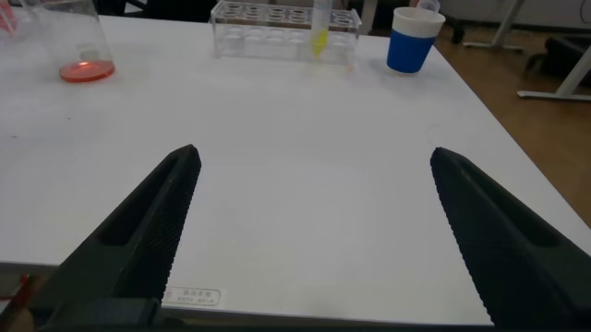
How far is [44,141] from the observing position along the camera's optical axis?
0.33 meters

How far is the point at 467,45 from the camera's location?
106.19 inches

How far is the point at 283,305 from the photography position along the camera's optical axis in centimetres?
21.6

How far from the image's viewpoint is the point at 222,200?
0.28m

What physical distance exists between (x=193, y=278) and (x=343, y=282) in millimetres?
116

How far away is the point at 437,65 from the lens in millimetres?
542

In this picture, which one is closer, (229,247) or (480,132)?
(229,247)

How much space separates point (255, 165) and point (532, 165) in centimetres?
32.8

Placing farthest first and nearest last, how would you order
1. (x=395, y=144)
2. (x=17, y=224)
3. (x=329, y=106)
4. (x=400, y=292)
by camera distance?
(x=329, y=106)
(x=395, y=144)
(x=17, y=224)
(x=400, y=292)

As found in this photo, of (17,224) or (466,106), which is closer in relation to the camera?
(17,224)

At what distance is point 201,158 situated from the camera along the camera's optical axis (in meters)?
0.33

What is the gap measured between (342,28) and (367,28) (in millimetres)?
1324

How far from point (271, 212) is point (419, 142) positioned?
0.21m

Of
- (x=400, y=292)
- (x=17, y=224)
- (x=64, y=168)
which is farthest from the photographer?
(x=64, y=168)

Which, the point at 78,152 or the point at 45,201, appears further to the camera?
the point at 78,152

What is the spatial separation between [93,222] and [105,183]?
48 millimetres

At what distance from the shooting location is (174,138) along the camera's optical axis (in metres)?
0.35

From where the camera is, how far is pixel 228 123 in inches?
14.83

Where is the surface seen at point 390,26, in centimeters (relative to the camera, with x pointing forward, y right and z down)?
(297.3, 96.7, -142.8)

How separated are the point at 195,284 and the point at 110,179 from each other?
5.94 inches

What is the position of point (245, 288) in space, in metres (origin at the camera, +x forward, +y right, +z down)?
(0.224, -0.036, 0.089)

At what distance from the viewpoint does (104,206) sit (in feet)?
0.89

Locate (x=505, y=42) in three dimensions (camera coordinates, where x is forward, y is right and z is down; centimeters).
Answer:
(285.8, 204.8, -121.9)
